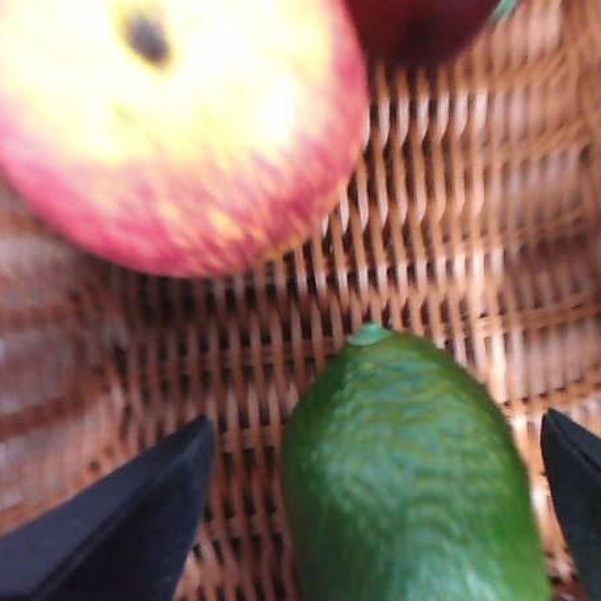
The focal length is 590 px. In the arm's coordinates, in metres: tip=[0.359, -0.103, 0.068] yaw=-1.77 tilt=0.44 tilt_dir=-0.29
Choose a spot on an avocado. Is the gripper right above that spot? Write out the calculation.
Avocado: pixel (403, 484)
Going straight down, the gripper lands at: (384, 430)
Error right in the picture ≈ 0.004 m
Error up in the picture ≈ -0.007 m
Picture right, in the arm's axes = (cos(yaw), sin(yaw)) = (cos(-1.77), sin(-1.77)) = (-0.198, -0.980)
Picture up, in the arm's axes = (-sin(yaw), cos(yaw)) = (0.980, -0.198)
Move = error right · picture right + error up · picture up = 0.004 · (-0.198, -0.980) + (-0.007) · (0.980, -0.198) = (-0.008, -0.003) m
Goal = tip + move = (0.359, -0.103) + (-0.008, -0.003) = (0.351, -0.106) m
Distance to move = √((-0.008)² + (-0.003)²) = 0.009 m
Lined up (within 0.02 m)? 0.009 < 0.02, so yes
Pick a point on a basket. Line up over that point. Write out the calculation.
Basket: pixel (501, 273)
Going straight down, the gripper lands at: (384, 430)
Error right in the picture ≈ 0.035 m
Error up in the picture ≈ 0.036 m
Picture right, in the arm's axes = (cos(yaw), sin(yaw)) = (cos(-1.77), sin(-1.77)) = (-0.198, -0.980)
Picture up, in the arm's axes = (-sin(yaw), cos(yaw)) = (0.980, -0.198)
Move = error right · picture right + error up · picture up = 0.035 · (-0.198, -0.980) + 0.036 · (0.980, -0.198) = (0.028, -0.041) m
Goal = tip + move = (0.359, -0.103) + (0.028, -0.041) = (0.387, -0.144) m
Distance to move = √(0.028² + (-0.041)²) = 0.050 m
Lined up before the move (within 0.02 m)? 0.050 ≥ 0.02, so no
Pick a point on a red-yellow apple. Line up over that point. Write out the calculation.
Red-yellow apple: pixel (162, 117)
Going straight down, the gripper lands at: (384, 430)
Error right in the picture ≈ -0.036 m
Error up in the picture ≈ 0.054 m
Picture right, in the arm's axes = (cos(yaw), sin(yaw)) = (cos(-1.77), sin(-1.77)) = (-0.198, -0.980)
Picture up, in the arm's axes = (-sin(yaw), cos(yaw)) = (0.980, -0.198)
Move = error right · picture right + error up · picture up = -0.036 · (-0.198, -0.980) + 0.054 · (0.980, -0.198) = (0.060, 0.025) m
Goal = tip + move = (0.359, -0.103) + (0.060, 0.025) = (0.419, -0.078) m
Distance to move = √(0.060² + 0.025²) = 0.065 m
Lined up before the move (within 0.02 m)? 0.065 ≥ 0.02, so no
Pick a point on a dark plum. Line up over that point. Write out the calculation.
Dark plum: pixel (423, 3)
Going straight down, the gripper lands at: (384, 430)
Error right in the picture ≈ 0.008 m
Error up in the picture ≈ 0.086 m
Picture right, in the arm's axes = (cos(yaw), sin(yaw)) = (cos(-1.77), sin(-1.77)) = (-0.198, -0.980)
Picture up, in the arm's axes = (-sin(yaw), cos(yaw)) = (0.980, -0.198)
Move = error right · picture right + error up · picture up = 0.008 · (-0.198, -0.980) + 0.086 · (0.980, -0.198) = (0.083, -0.025) m
Goal = tip + move = (0.359, -0.103) + (0.083, -0.025) = (0.442, -0.128) m
Distance to move = √(0.083² + (-0.025)²) = 0.087 m
Lined up before the move (within 0.02 m)? 0.087 ≥ 0.02, so no
